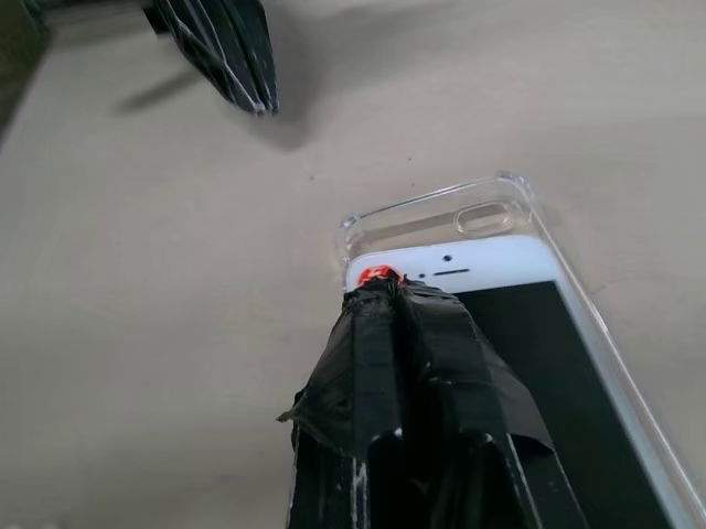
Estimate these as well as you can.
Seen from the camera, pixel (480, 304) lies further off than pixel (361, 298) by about twenty-two millimetres.
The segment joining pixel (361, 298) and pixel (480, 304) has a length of thirty-eight millimetres.
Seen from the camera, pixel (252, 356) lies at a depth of one hundred sixteen millimetres.
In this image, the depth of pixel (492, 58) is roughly one hundred sixty-eight millimetres.
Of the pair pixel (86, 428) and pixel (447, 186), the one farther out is pixel (447, 186).
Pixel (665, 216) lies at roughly one hundred twenty millimetres from the camera.
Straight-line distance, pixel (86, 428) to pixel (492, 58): one hundred eighty-three millimetres.
